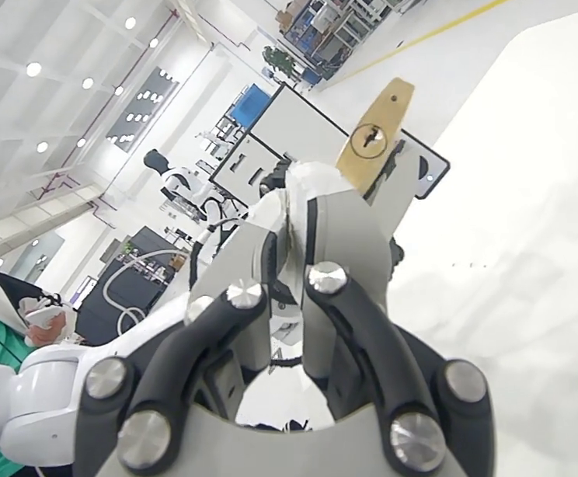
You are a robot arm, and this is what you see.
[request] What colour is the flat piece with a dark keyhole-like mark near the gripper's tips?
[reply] Gold or brass-coloured
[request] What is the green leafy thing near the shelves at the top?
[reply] A plant
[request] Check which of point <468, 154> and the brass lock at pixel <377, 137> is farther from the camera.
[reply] point <468, 154>
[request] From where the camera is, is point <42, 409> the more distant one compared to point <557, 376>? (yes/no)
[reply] yes
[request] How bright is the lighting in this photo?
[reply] Bright
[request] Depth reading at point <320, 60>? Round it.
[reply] approximately 6.56 meters
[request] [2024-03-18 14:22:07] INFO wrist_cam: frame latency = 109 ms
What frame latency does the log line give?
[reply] 109 ms
